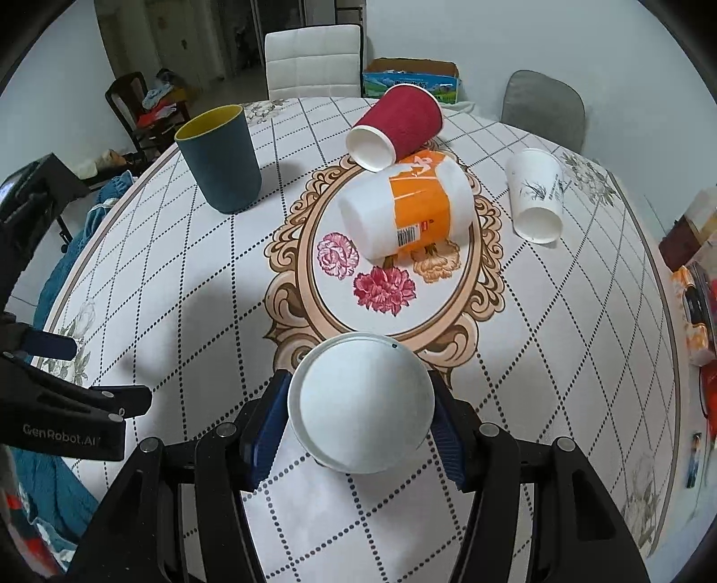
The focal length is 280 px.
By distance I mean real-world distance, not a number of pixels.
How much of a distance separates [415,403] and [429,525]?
0.12 m

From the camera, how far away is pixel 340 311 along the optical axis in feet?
0.69

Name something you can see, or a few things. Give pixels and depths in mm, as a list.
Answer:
- white cup (361, 404): 86 mm

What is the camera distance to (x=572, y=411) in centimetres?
16.1

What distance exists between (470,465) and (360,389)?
0.04 metres

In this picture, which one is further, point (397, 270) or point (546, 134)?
point (546, 134)

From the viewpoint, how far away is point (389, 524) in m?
0.14

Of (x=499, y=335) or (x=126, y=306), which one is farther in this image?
(x=126, y=306)

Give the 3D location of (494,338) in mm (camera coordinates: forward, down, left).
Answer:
(196, 26, -108)

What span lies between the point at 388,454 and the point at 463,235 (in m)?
0.22

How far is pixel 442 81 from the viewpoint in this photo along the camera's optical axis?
65.0 centimetres

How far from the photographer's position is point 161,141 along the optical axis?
4.788ft

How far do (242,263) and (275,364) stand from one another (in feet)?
0.34

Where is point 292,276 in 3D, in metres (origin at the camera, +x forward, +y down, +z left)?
(0.229, -0.024, 0.054)

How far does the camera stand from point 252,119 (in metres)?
0.41

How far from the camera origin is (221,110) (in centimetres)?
21.0

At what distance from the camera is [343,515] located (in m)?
0.14

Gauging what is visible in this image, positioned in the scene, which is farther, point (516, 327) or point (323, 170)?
point (323, 170)
